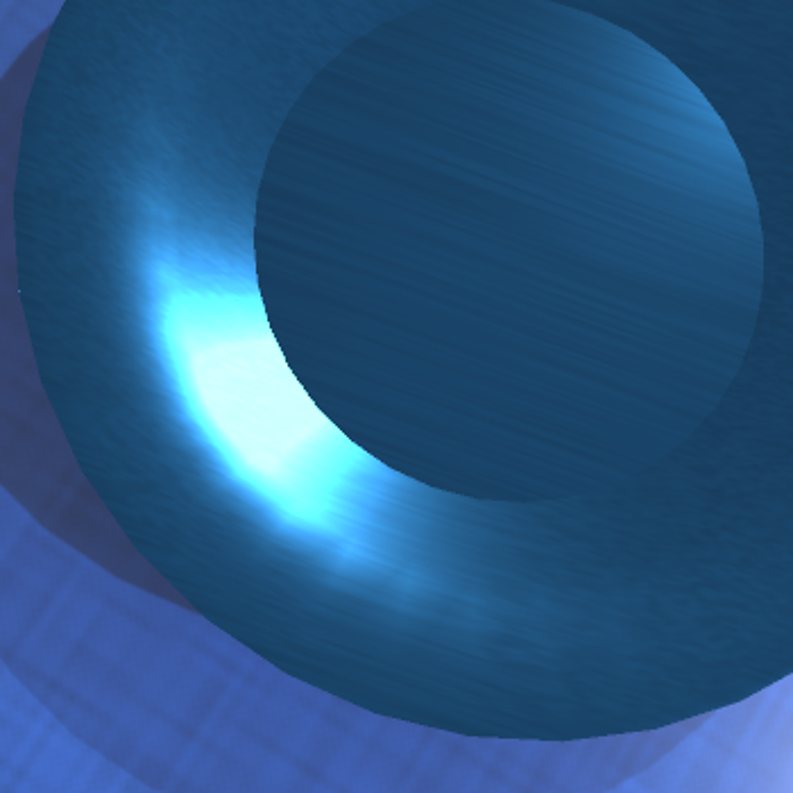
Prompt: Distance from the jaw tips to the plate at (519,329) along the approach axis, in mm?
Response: 71 millimeters

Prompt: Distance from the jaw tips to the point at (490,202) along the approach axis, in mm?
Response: 80 millimeters

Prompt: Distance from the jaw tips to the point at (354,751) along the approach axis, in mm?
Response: 41 millimeters

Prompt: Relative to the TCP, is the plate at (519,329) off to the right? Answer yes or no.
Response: yes

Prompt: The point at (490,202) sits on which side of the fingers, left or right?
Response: right

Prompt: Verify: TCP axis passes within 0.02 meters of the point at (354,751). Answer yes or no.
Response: no

